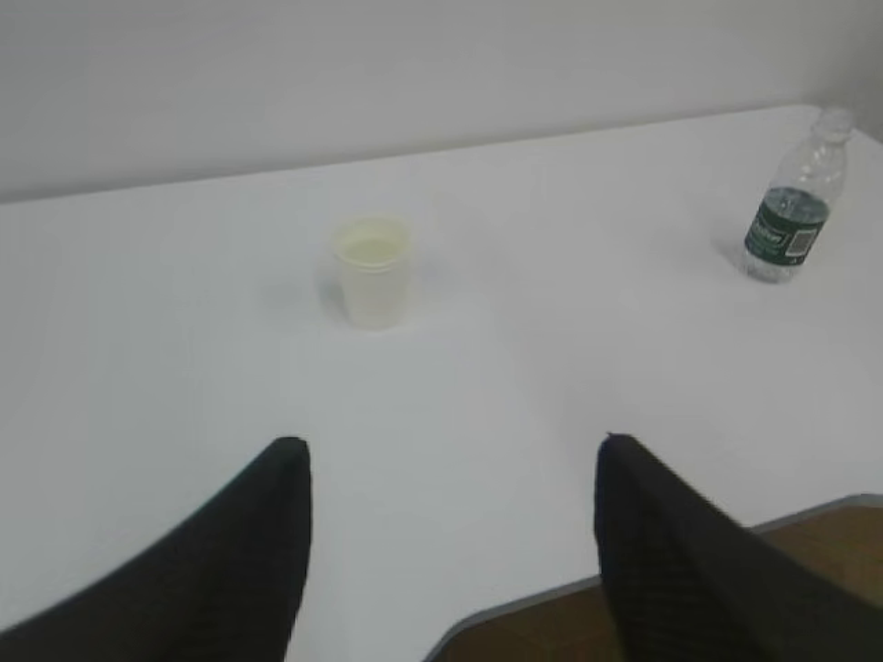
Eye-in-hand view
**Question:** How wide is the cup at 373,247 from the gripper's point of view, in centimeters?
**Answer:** My estimate is 6.0 cm.

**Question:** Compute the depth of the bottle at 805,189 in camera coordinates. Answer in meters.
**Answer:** 0.633 m, roughly.

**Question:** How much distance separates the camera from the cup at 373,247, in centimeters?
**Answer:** That's 64.9 cm.

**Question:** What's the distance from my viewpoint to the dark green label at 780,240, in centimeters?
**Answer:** About 65.4 cm from the camera.

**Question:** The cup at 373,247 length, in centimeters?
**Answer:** It's about 10.3 cm long.

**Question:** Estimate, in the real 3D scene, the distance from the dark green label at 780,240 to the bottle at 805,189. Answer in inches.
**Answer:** That's roughly 2.0 in.

